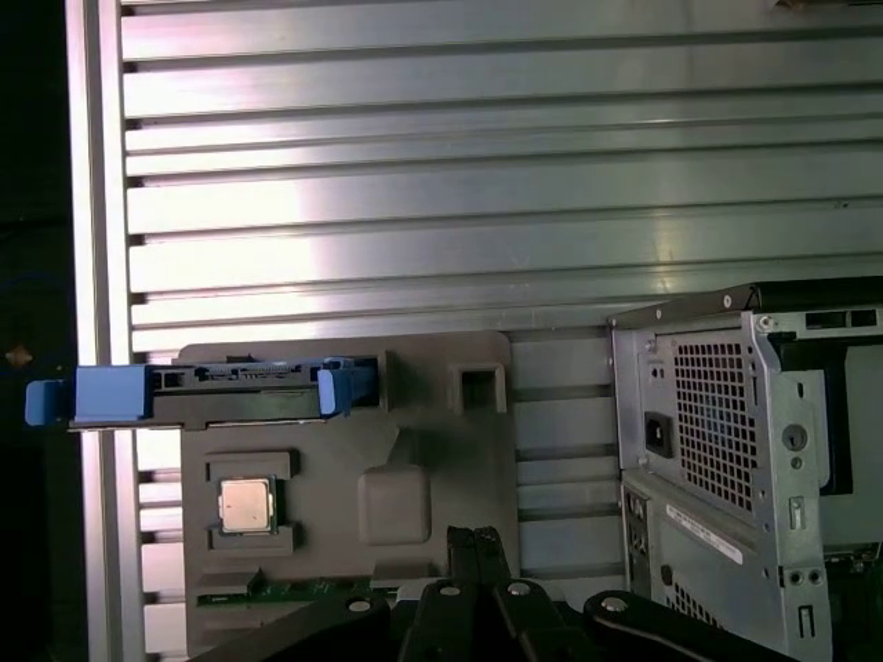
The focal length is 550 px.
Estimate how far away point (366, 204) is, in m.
0.37
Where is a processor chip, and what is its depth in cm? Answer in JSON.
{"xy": [246, 510], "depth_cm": 33.9}
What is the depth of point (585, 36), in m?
0.37
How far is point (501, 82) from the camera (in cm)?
37.1
